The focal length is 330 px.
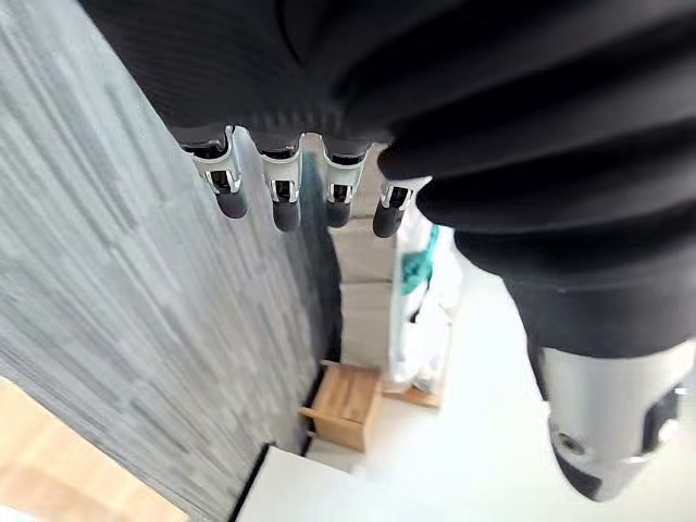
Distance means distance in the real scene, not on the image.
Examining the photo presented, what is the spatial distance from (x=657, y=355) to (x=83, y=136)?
0.890 m

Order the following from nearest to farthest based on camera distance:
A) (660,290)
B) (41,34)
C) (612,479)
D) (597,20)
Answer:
(597,20)
(660,290)
(612,479)
(41,34)

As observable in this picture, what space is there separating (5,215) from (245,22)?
78.9cm

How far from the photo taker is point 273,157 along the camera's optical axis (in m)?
0.146

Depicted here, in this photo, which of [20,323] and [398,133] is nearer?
[398,133]

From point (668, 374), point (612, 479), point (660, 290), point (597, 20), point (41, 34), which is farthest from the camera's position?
point (41, 34)

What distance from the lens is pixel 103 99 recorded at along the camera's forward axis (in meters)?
0.674

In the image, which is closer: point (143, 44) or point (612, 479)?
point (143, 44)

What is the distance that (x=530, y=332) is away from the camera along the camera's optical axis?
9.1 cm

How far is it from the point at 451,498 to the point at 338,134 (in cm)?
182.6

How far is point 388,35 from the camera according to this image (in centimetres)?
4.8

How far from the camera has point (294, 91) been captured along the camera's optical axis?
0.212ft

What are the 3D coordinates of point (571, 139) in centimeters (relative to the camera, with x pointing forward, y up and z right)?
(4.6, 1.9, 3.0)

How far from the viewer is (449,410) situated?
1.744 m

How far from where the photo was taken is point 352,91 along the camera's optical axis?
5.9cm

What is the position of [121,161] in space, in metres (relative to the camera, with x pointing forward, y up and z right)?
(0.729, 0.245, -0.521)

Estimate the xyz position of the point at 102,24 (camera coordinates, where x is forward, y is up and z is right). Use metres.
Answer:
(0.061, 0.046, -0.047)

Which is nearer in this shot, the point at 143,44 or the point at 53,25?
the point at 143,44

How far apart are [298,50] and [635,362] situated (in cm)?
10.7

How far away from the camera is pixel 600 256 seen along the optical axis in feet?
0.185

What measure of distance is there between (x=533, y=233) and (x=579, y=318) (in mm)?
25

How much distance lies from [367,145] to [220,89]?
74mm

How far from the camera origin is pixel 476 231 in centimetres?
7.0
